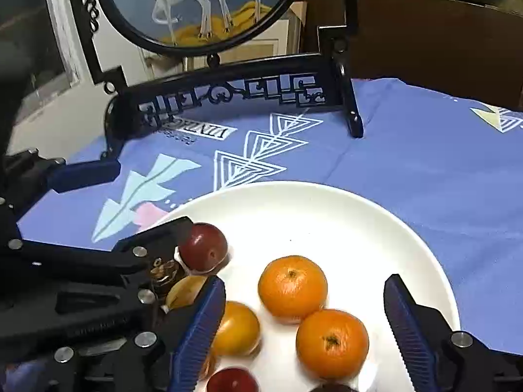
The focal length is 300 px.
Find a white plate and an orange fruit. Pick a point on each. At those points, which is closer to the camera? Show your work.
White plate: at (359, 244), depth ≈ 23.8 cm
Orange fruit: at (291, 285), depth ≈ 18.2 cm
Depths: 18.2 < 23.8
Closer to the camera: orange fruit
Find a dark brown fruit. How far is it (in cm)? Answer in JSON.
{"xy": [204, 250], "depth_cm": 21.5}
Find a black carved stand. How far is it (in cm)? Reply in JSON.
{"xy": [304, 80], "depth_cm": 41.1}
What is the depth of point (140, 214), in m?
0.30
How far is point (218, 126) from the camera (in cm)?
43.7
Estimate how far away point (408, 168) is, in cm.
32.6
